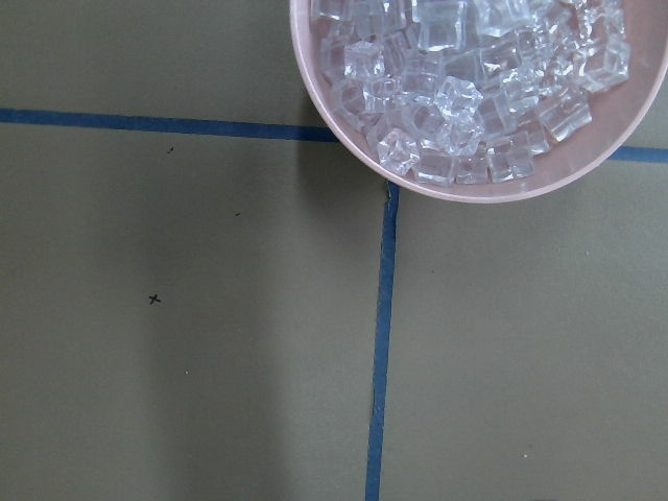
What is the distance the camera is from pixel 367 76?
0.286 meters

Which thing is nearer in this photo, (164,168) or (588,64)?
(588,64)

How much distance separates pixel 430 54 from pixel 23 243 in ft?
1.009

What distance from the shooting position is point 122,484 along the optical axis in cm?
35.7

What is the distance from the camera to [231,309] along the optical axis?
1.150 ft

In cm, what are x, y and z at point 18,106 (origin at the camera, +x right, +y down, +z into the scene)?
(-22.5, -10.1, 34.1)

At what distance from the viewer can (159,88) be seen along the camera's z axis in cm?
34.1

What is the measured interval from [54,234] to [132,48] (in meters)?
0.143

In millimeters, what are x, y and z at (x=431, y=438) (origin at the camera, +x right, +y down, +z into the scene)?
(71, 141, 357)

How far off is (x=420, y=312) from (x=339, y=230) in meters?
0.084

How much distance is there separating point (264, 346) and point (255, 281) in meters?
0.048

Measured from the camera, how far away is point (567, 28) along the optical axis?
28.7 centimetres

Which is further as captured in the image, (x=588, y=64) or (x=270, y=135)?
(x=270, y=135)

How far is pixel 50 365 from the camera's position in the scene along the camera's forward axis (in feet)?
1.153

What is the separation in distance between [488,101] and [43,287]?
1.082 ft

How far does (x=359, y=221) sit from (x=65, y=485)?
29.3 cm

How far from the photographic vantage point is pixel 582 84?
0.286 metres

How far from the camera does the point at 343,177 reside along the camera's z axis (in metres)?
0.346

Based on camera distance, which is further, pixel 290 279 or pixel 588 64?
pixel 290 279

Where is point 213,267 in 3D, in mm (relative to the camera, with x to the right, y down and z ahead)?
(-88, 14, 349)

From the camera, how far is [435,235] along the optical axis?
0.349 m
